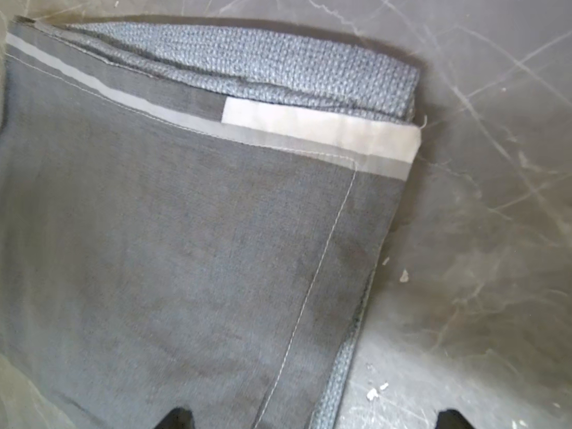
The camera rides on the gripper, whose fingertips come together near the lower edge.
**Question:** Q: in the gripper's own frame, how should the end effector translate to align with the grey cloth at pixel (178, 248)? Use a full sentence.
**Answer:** Relative to where the gripper currently aims, the grey cloth at pixel (178, 248) lies 6.5 cm left and 0.0 cm up.

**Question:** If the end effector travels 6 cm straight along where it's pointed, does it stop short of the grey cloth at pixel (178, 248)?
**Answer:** yes

